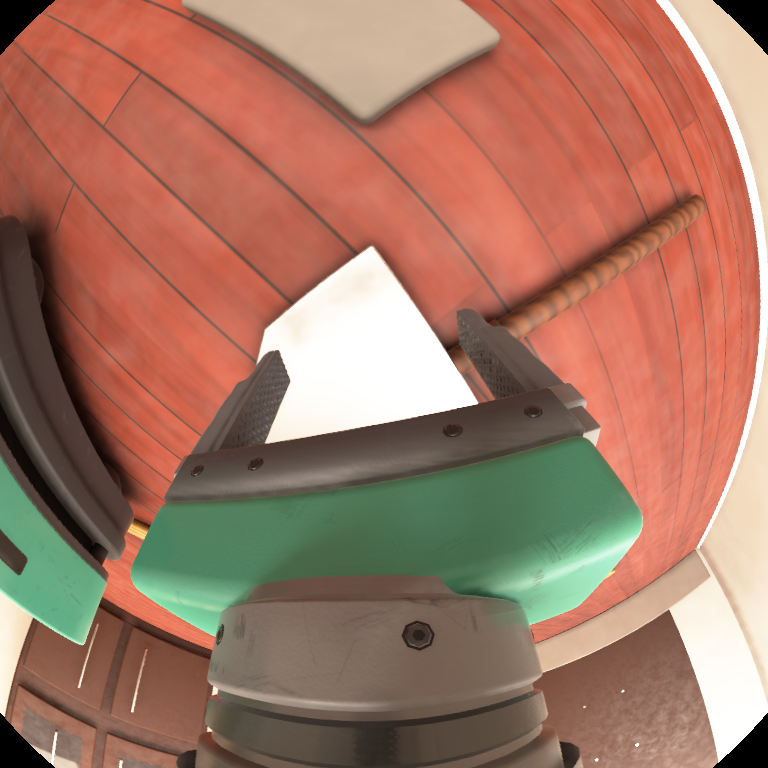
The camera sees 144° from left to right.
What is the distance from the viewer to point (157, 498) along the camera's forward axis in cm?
33.7

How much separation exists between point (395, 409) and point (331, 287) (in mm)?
112

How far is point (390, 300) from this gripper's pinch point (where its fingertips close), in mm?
46

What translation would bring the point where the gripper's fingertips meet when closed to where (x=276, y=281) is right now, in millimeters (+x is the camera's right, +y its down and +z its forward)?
(-71, -53, 23)

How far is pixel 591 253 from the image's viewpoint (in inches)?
7.85

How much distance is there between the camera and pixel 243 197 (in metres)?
0.173

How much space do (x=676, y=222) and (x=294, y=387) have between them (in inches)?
14.93

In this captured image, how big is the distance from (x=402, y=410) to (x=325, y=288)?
118mm

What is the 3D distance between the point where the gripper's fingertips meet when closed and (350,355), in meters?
0.047

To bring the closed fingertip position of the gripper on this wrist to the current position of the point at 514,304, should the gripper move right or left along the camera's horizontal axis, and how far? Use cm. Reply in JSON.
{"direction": "right", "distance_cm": 11.3}

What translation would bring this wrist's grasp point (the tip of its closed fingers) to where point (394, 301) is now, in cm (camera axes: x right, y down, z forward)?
(1.6, -3.5, 2.6)

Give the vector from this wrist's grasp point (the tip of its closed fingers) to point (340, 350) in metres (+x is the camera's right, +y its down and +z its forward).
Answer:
(-0.024, -0.002, 0.041)

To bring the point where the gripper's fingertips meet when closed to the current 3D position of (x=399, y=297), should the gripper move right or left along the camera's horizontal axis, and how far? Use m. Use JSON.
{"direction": "right", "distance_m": 0.020}

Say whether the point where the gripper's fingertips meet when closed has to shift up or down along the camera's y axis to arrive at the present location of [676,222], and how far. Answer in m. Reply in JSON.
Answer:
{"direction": "up", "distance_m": 0.125}

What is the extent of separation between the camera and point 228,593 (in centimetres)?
4.1

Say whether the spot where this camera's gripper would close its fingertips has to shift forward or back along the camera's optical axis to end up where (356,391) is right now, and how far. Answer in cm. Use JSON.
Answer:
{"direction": "forward", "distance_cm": 5.9}

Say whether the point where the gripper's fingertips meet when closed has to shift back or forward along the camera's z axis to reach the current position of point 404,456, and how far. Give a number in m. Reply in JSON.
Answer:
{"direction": "back", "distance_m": 0.119}

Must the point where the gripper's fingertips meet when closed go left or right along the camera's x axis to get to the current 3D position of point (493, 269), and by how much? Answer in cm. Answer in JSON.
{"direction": "right", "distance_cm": 9.2}

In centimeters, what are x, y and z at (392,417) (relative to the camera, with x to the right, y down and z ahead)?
(0.7, 2.8, 25.8)

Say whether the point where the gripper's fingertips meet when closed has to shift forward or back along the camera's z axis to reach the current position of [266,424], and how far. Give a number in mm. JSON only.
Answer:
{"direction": "back", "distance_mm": 40}
